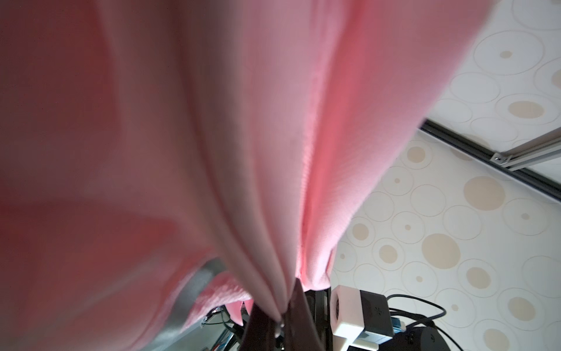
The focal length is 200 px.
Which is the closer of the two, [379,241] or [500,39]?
[500,39]

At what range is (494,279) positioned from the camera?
0.596 metres

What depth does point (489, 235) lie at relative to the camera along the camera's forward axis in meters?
0.617

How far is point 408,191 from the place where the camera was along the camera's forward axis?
2.336 ft

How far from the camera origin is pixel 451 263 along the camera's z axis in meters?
0.637

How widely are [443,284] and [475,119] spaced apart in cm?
49.6

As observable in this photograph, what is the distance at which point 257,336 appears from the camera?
0.199 ft

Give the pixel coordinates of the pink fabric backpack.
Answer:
(273, 151)

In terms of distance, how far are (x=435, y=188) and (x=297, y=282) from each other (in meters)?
0.827

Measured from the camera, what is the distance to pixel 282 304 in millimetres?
74

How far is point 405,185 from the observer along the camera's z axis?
28.26 inches

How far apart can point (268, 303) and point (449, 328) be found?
86.5 cm

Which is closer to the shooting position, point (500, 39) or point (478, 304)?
point (500, 39)

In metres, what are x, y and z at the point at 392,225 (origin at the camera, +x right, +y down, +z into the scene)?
(0.412, 0.172, 0.712)

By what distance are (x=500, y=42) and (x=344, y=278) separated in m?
0.728

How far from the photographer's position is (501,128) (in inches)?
22.23

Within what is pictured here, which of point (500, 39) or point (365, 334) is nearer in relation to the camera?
point (365, 334)

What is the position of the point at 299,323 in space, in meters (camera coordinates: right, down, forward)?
(0.007, 0.046, 0.065)
